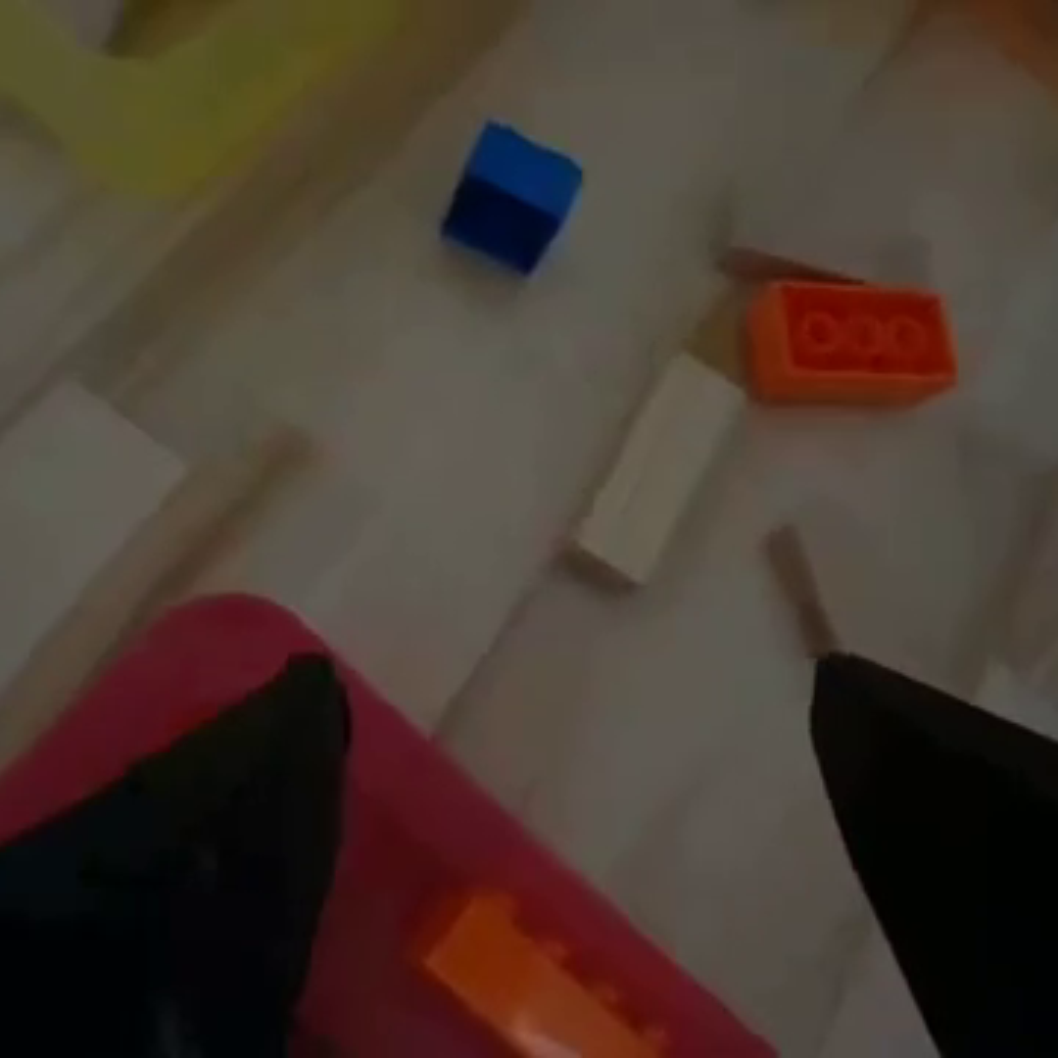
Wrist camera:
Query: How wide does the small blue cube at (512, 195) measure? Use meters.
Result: 0.032
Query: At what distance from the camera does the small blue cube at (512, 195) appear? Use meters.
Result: 0.267
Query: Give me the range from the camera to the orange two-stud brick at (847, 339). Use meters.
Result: 0.297
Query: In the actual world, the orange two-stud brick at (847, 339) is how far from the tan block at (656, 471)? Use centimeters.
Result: 7.9
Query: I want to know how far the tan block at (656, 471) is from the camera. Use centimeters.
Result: 27.8
